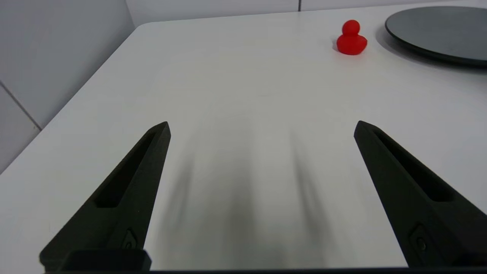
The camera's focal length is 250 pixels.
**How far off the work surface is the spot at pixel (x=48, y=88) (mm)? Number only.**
27

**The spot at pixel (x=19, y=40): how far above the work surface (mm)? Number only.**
86

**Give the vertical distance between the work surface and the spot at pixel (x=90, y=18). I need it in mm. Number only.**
62

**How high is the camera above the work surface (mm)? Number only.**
178

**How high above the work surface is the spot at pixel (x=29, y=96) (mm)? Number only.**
35

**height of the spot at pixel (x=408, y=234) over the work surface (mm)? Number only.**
95

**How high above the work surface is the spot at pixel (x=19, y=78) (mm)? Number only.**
56

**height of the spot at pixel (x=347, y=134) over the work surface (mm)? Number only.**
0

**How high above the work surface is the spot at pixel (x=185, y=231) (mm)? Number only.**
0

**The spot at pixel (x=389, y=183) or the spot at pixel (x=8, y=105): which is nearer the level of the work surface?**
spot at pixel (x=8, y=105)

